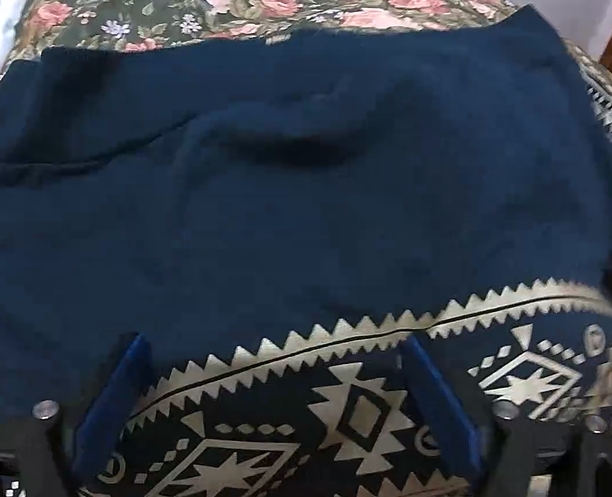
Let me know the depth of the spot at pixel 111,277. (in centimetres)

About 12.5 centimetres

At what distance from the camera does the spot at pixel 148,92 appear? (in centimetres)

About 14.7 centimetres

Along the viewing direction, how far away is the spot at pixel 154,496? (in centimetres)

About 8.2 centimetres

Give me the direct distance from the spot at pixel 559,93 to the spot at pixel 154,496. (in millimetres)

About 269 millimetres

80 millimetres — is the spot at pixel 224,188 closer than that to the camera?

No

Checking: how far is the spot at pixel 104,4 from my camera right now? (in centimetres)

About 25.1 centimetres

